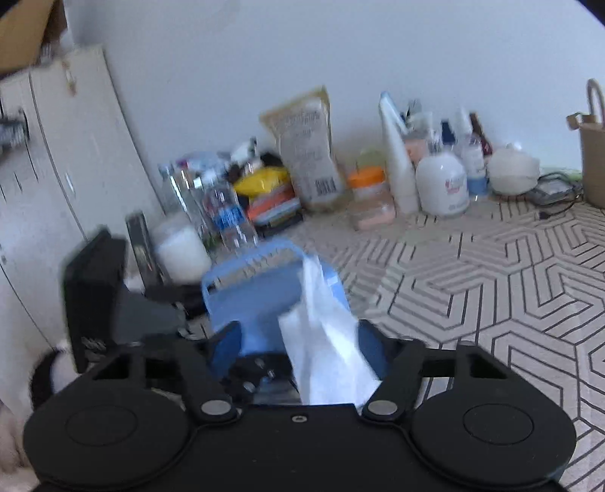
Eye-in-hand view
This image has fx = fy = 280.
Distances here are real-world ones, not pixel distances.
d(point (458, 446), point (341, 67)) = 61.3cm.
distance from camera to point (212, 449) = 4.3cm.
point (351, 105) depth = 50.8cm.
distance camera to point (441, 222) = 34.5cm.
